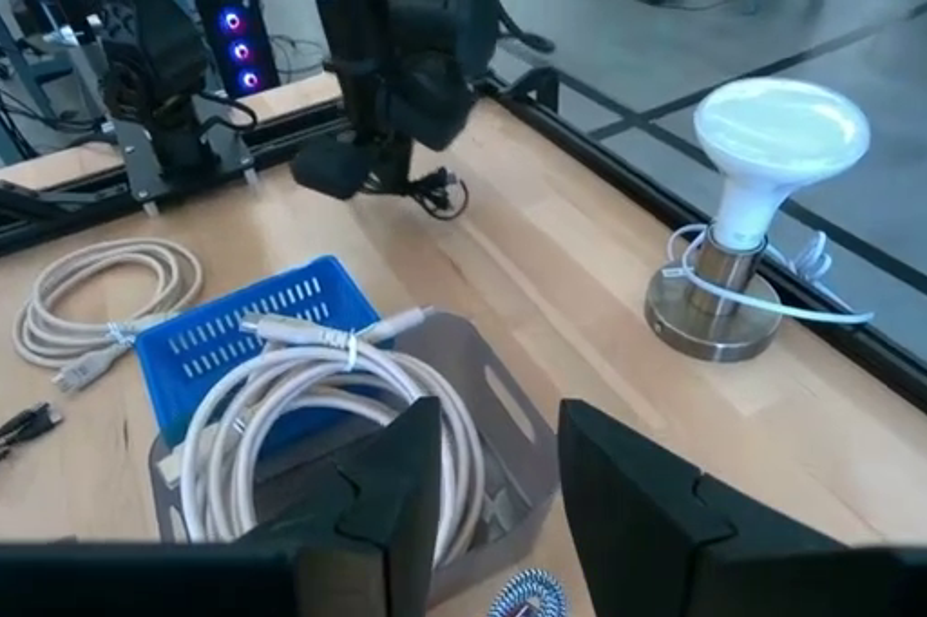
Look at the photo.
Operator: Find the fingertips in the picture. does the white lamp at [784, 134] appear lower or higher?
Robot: The white lamp at [784, 134] is higher in the picture.
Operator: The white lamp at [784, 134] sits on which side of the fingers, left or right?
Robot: Right, I think.
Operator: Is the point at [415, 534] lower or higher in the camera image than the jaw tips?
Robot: In the camera image, the point at [415, 534] appears lower than the jaw tips.
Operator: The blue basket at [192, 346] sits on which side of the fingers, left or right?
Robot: Left, I think.
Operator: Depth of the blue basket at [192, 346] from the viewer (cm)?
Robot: The camera is 43.2cm from the blue basket at [192, 346].
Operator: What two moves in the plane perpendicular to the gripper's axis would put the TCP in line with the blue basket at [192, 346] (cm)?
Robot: The sideways and vertical offset from the gripper's axis to the blue basket at [192, 346] is 20.0cm to the left and 11.2cm down.
